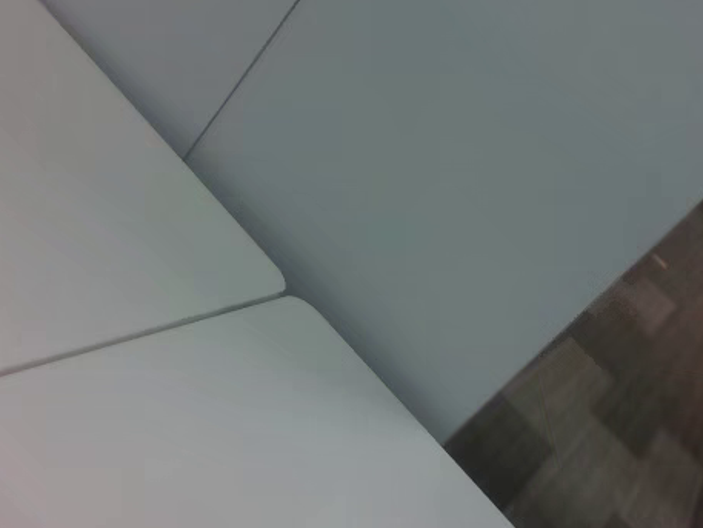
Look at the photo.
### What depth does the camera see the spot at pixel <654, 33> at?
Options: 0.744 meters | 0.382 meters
0.744 meters

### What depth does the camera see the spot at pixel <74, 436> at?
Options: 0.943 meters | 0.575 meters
0.575 meters

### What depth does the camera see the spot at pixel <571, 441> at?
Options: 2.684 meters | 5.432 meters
2.684 meters

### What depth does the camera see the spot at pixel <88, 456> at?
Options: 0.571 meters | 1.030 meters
0.571 meters

